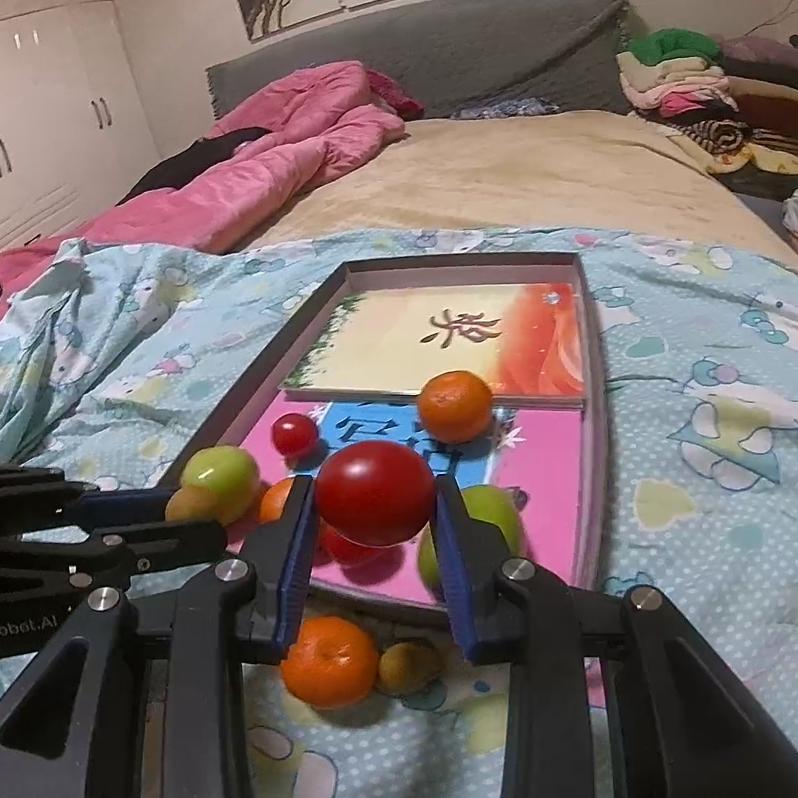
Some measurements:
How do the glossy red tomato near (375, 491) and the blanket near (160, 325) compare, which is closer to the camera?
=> glossy red tomato
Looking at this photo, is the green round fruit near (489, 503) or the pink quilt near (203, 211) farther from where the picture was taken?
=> pink quilt
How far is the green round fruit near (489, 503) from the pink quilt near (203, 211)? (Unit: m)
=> 0.643
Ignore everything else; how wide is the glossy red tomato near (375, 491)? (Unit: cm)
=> 3.1
